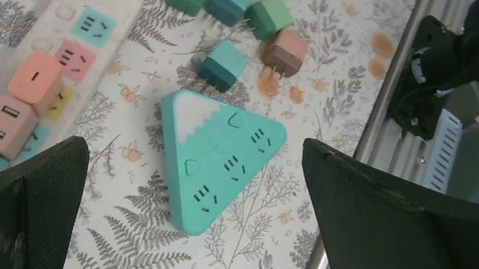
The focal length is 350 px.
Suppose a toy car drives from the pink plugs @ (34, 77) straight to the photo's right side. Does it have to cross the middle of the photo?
Yes
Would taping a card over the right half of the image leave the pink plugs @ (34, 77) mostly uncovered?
Yes
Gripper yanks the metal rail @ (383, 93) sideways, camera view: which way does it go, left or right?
Left
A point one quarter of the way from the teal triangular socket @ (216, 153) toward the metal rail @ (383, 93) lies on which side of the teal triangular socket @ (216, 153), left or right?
Right
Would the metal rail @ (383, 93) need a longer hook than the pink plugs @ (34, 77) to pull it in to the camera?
Yes
